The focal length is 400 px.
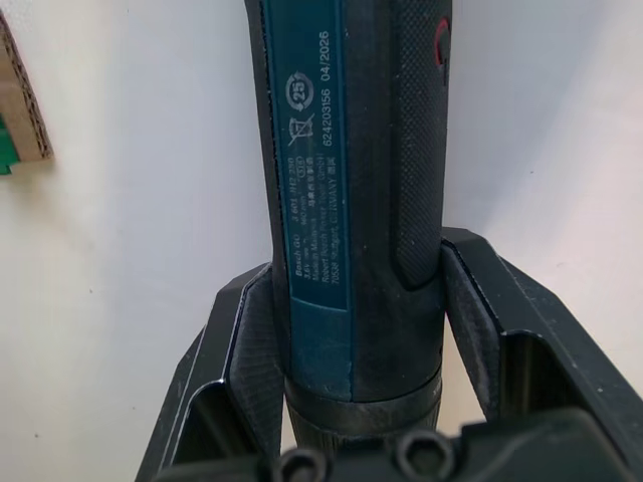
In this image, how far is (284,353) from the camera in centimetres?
8.7

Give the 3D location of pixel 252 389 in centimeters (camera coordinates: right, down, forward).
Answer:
(-1.2, 2.7, 6.9)

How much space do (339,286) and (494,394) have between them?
0.032m

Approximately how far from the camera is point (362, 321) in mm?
75

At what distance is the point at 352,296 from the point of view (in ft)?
0.239

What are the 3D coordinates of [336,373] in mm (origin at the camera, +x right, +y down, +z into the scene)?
(3, 28, 81)

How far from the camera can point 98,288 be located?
0.400 ft

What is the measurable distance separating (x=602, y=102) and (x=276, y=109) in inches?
2.86

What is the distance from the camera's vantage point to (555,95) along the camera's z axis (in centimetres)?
8.6

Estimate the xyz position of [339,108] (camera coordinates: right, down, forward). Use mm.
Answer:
(3, -21, 62)

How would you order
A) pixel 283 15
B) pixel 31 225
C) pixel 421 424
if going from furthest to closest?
1. pixel 31 225
2. pixel 421 424
3. pixel 283 15

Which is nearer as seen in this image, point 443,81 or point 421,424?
point 443,81

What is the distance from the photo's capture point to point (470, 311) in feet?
0.227

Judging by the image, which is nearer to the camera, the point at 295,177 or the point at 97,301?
the point at 295,177

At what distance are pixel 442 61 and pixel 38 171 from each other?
109 millimetres

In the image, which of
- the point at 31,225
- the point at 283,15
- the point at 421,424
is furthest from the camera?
the point at 31,225

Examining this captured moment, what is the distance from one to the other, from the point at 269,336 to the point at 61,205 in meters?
0.077

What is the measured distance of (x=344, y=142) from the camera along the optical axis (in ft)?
0.210

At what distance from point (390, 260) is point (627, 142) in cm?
6.6

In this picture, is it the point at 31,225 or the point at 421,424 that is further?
the point at 31,225

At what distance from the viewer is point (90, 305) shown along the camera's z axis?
0.409 feet

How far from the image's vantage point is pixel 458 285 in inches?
2.92

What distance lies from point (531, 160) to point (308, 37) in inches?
2.43
